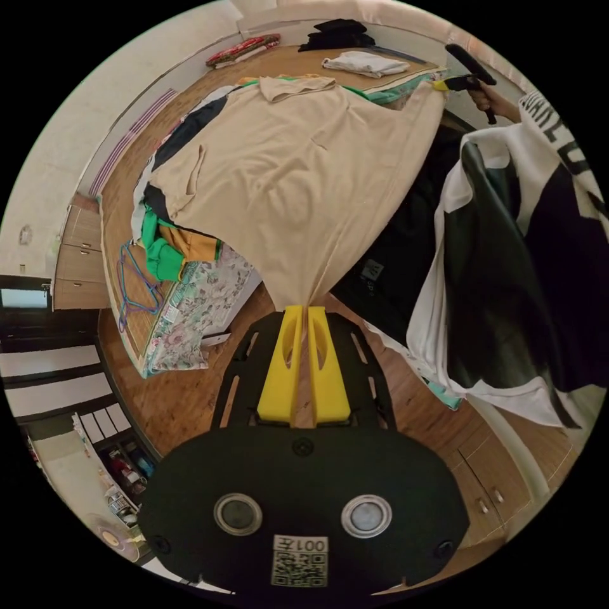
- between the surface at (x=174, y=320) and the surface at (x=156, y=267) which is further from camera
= surface at (x=174, y=320)
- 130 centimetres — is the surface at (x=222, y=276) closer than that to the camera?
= Yes
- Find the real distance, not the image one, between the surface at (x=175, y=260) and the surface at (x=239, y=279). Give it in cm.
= 31.3
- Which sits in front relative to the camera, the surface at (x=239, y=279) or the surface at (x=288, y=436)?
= surface at (x=288, y=436)
